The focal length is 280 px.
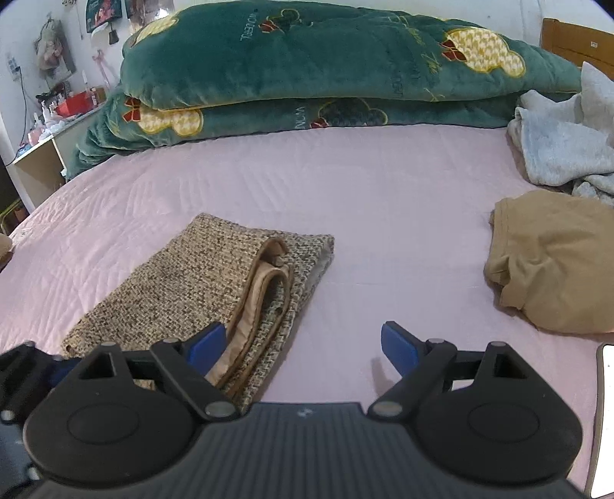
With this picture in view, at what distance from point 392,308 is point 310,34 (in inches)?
25.69

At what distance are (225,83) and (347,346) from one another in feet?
1.90

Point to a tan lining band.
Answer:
(261, 284)

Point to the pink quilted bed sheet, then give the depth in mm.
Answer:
(345,200), 374 mm

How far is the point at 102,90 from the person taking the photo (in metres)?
1.15

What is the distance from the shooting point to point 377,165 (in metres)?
0.45

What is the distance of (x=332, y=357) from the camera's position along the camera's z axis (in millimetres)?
213

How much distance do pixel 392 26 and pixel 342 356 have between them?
0.75m

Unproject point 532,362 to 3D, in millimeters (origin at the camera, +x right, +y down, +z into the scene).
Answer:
(193, 89, 172)

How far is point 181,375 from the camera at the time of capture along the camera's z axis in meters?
0.07

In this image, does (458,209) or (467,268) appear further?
(458,209)

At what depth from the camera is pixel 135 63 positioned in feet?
1.69

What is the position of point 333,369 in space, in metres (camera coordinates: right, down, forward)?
(0.023, 0.085, 0.206)

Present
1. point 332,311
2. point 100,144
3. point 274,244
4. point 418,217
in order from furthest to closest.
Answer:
1. point 100,144
2. point 418,217
3. point 332,311
4. point 274,244

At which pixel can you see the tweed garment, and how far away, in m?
(173, 284), 0.193 m

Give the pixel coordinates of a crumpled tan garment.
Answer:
(553, 269)

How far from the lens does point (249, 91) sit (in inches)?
20.85

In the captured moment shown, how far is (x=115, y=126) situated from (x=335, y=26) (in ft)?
2.17

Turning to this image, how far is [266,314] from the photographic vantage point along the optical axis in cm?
19.4

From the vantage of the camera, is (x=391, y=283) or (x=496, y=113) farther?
(x=496, y=113)

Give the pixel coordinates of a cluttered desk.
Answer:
(50, 131)

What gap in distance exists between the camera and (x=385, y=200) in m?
0.37

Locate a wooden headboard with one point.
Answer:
(576, 38)
